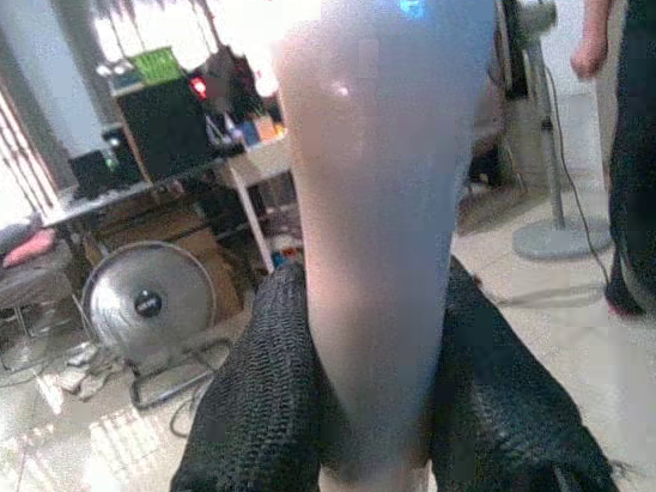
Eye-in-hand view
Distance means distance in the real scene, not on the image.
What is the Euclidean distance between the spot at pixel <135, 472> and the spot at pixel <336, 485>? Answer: 56.1in
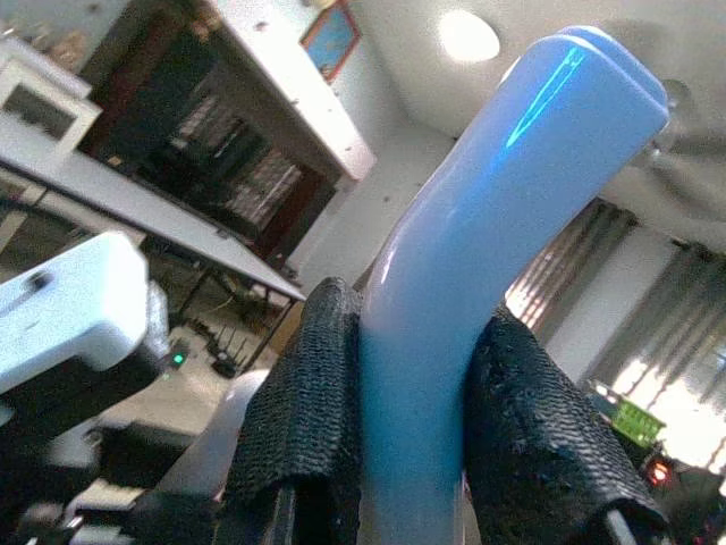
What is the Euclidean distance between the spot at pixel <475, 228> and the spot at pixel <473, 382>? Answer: 0.9in
